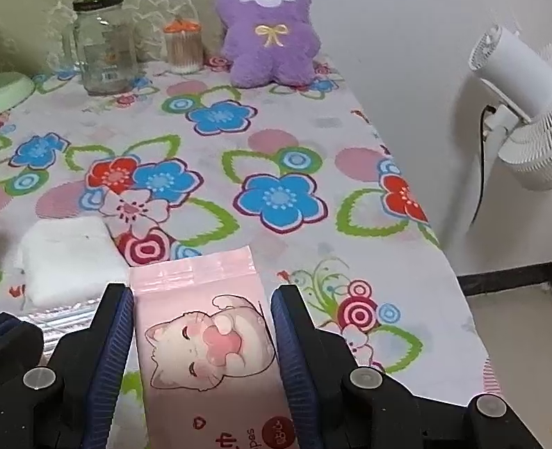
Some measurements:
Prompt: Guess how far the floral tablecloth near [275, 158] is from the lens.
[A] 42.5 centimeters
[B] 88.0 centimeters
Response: A

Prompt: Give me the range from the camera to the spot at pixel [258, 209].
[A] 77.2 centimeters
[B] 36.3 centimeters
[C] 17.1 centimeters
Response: B

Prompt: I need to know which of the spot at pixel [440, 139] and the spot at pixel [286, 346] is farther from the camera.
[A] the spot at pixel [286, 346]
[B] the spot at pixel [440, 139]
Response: B

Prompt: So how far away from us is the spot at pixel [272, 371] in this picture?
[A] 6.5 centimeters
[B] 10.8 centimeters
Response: B

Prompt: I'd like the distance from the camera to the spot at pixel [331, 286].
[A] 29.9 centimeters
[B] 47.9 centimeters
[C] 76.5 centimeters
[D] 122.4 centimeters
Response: A

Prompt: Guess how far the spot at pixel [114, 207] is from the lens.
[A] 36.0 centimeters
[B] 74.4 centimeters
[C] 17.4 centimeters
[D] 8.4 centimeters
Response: A

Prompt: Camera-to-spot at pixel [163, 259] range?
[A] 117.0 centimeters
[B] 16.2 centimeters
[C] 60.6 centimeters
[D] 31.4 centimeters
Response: D

